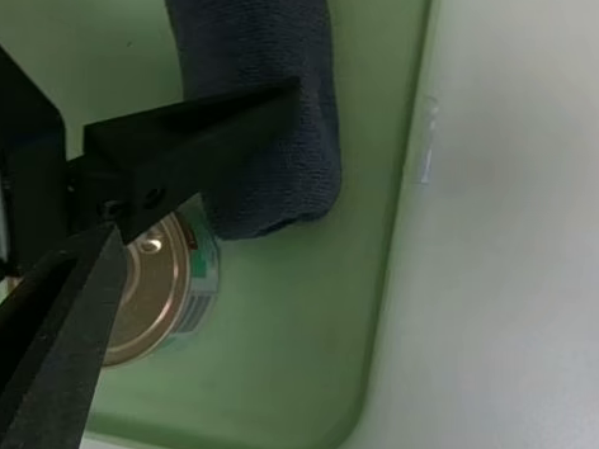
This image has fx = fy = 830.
Q: What depth does the camera see pixel (584, 407) at in cm? Number only.
A: 27.0
Q: In terms of distance to the camera, which is greater: pixel (61, 296) or pixel (551, 350)?
A: pixel (551, 350)
Q: distance from camera to pixel (520, 33) in cm? Number only.
A: 28.9
Q: the depth at pixel (512, 126) in cm? Number only.
A: 28.6
Q: how far away is pixel (307, 339) from the camera in this shot
Answer in cm. Number only.
A: 29.6
